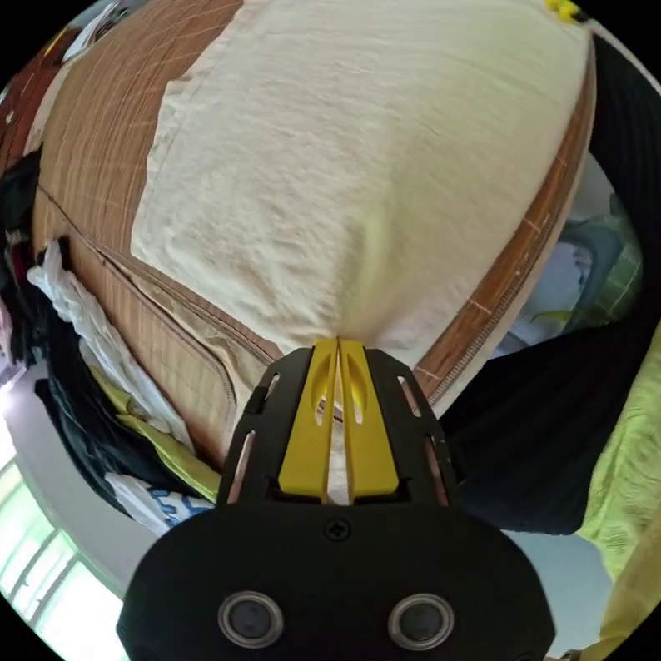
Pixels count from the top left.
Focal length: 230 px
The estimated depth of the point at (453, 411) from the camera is 30.5 centimetres.
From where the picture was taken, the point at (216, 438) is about 45.3 centimetres away.
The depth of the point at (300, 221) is 22.9 centimetres.
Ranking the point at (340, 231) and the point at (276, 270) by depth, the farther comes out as the point at (276, 270).
